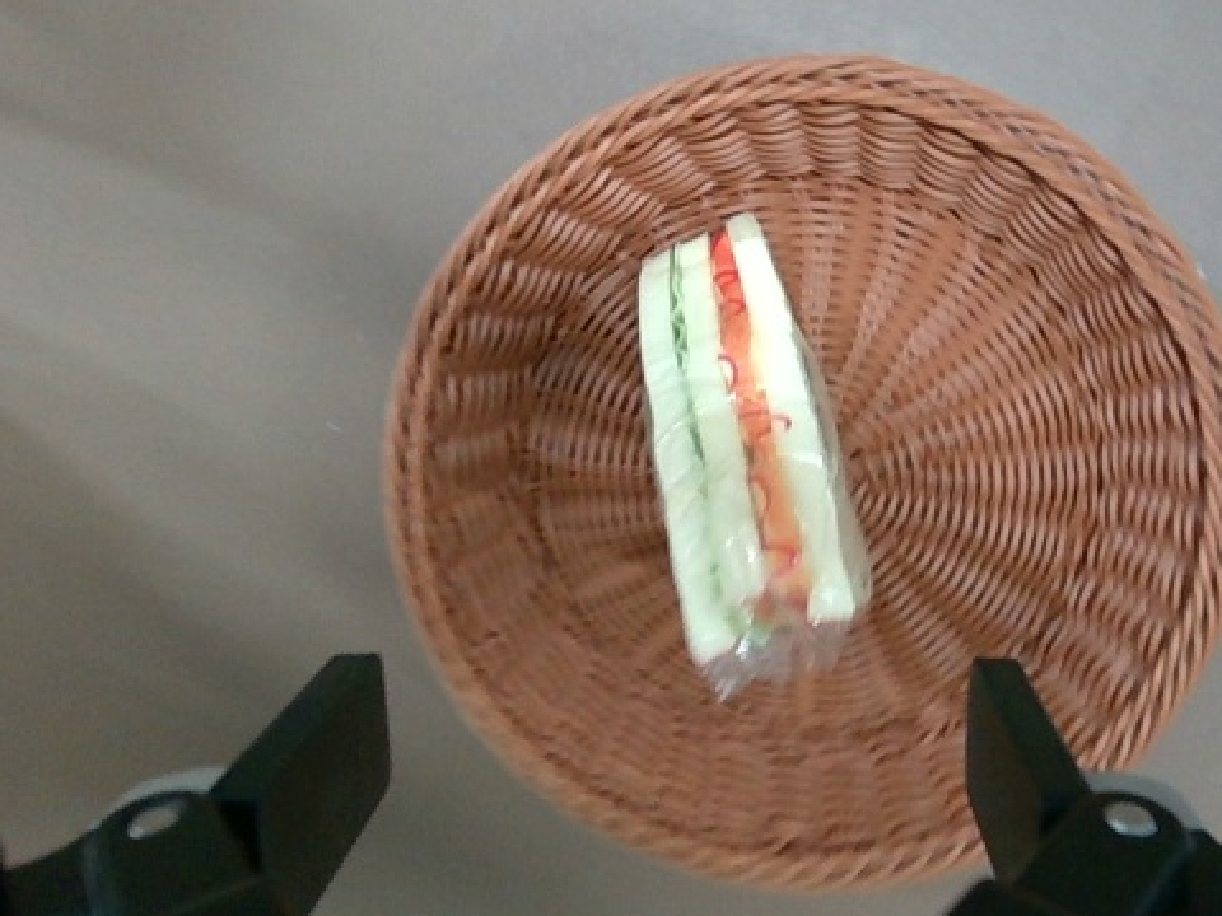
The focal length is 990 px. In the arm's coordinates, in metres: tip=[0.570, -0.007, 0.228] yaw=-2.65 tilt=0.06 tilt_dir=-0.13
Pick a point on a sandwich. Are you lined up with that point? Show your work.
Sandwich: pixel (744, 461)
Spot straight below the gripper: (735, 486)
Error right in the image ~ 0.003 m
Error up in the image ~ 0.005 m
Image right, in the arm's axes = (cos(yaw), sin(yaw)) = (cos(-2.65), sin(-2.65)) = (-0.882, -0.472)
Image up, in the arm's axes = (-sin(yaw), cos(yaw)) = (0.472, -0.882)
Move = error right * image right + error up * image up = 0.003 * (-0.882, -0.472) + 0.005 * (0.472, -0.882) = (0.000, -0.006) m
Goal = tip + move = (0.570, -0.007) + (0.000, -0.006) = (0.570, -0.013) m
Length of the move = sqrt(0.000**2 + (-0.006)**2) = 0.006 m
Lined up (within 0.02 m)? 0.006 < 0.02, so yes
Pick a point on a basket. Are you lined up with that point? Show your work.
Basket: pixel (1034, 499)
Spot straight below the gripper: (735, 486)
Error right in the image ~ 0.106 m
Error up in the image ~ -0.028 m
Image right, in the arm's axes = (cos(yaw), sin(yaw)) = (cos(-2.65), sin(-2.65)) = (-0.882, -0.472)
Image up, in the arm's axes = (-sin(yaw), cos(yaw)) = (0.472, -0.882)
Move = error right * image right + error up * image up = 0.106 * (-0.882, -0.472) + (-0.028) * (0.472, -0.882) = (-0.107, -0.025) m
Goal = tip + move = (0.570, -0.007) + (-0.107, -0.025) = (0.463, -0.032) m
Length of the move = sqrt((-0.107)**2 + (-0.025)**2) = 0.110 m
Lined up (within 0.02 m)? 0.110 >= 0.02, so no
